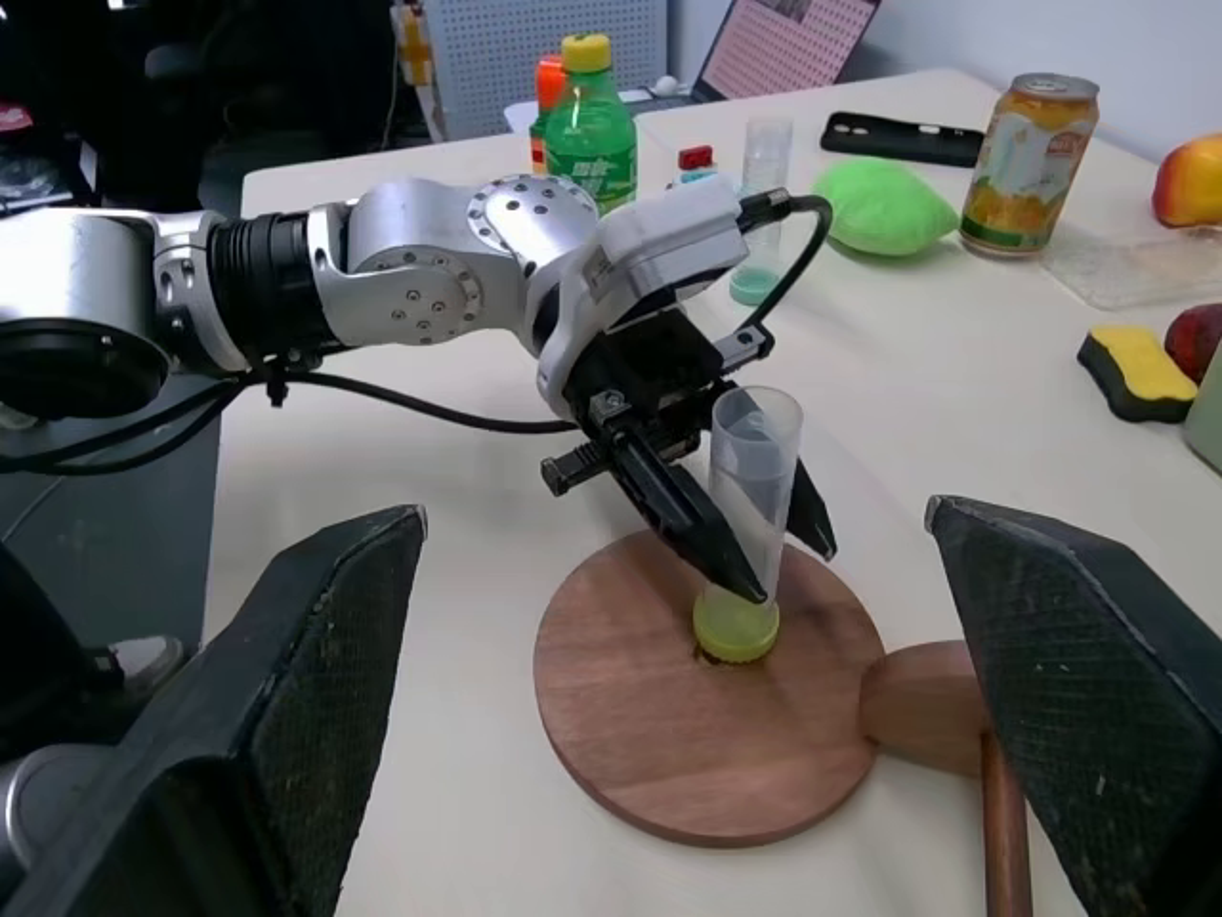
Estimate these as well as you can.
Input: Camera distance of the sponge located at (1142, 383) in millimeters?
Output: It's roughly 418 mm from the lens.
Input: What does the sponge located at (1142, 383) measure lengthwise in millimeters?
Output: 75 mm end to end.
